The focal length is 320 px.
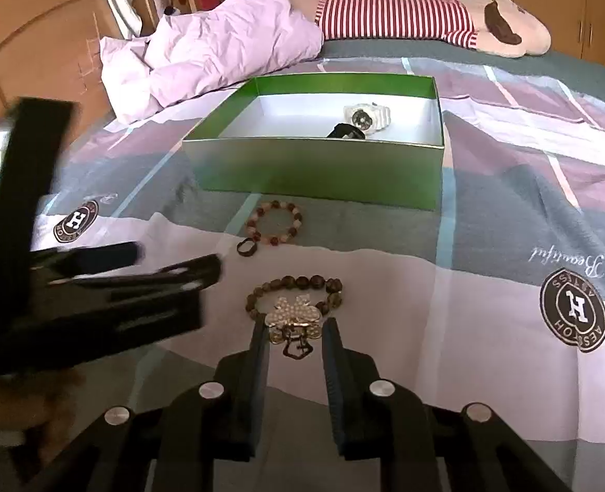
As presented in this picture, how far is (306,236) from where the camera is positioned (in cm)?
29.5

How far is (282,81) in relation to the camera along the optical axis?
0.44 meters

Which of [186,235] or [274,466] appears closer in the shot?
[274,466]

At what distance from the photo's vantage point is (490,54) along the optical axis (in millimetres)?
690

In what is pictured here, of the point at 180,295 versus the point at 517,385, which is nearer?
the point at 180,295

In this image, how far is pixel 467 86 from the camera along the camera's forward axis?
0.51m

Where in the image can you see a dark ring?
[247,247]

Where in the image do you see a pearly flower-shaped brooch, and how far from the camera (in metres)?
[293, 316], 0.128 metres

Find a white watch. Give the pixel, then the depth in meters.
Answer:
[367,115], 0.385 meters

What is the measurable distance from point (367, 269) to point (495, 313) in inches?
4.39

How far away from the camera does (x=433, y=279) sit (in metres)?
0.24

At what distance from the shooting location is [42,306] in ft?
0.27

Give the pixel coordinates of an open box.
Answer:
[318,168]

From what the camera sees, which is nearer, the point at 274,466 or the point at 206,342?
the point at 274,466

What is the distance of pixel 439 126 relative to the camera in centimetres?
28.8

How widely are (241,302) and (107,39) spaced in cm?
77.1

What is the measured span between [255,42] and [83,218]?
525mm

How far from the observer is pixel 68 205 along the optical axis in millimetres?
415

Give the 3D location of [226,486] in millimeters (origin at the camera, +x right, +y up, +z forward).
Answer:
(-47, -150, 155)

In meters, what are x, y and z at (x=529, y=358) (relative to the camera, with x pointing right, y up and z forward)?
(0.165, -0.081, 0.179)

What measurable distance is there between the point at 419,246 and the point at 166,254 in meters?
0.24
